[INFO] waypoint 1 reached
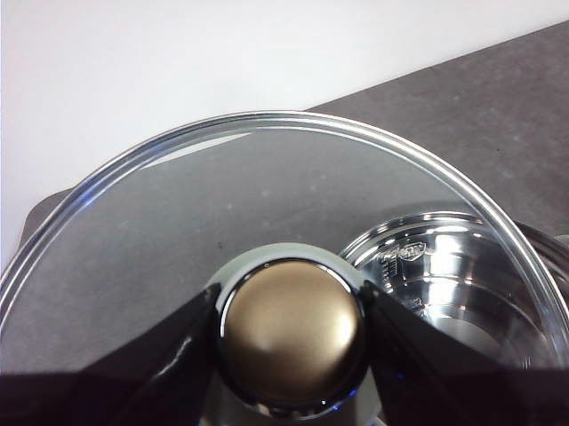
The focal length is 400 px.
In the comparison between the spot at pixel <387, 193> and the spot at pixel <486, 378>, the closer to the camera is the spot at pixel <486, 378>.
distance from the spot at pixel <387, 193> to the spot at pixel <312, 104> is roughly 302 mm
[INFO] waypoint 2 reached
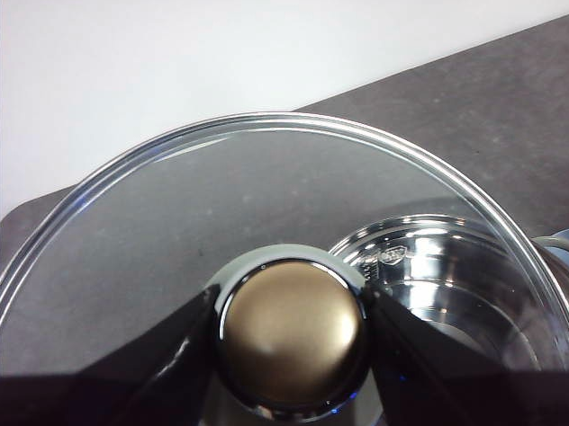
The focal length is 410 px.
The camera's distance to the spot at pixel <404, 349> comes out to 92 mm.
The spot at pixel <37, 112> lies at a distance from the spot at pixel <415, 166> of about 683 mm.
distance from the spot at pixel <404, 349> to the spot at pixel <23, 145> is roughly 778 mm
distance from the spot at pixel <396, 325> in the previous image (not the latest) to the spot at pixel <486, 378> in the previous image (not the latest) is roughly 35 mm
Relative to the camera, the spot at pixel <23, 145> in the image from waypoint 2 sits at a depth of 698 mm.
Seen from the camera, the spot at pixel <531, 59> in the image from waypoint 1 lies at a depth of 799 mm.
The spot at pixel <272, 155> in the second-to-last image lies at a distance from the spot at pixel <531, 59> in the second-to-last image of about 549 mm.
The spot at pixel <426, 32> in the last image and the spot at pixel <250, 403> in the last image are 877 mm apart.
